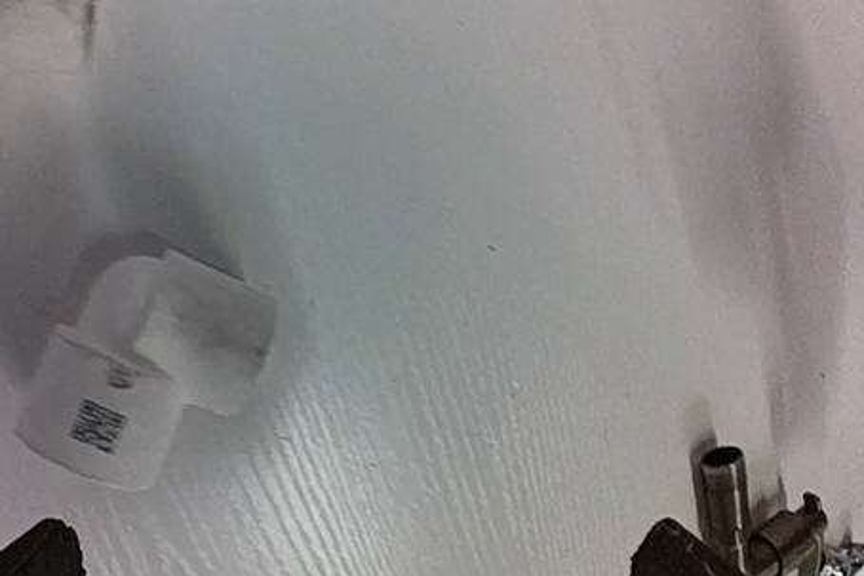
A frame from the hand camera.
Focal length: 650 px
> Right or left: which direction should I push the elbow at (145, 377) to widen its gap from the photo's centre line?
left
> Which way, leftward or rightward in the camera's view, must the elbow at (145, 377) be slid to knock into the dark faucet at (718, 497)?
rightward
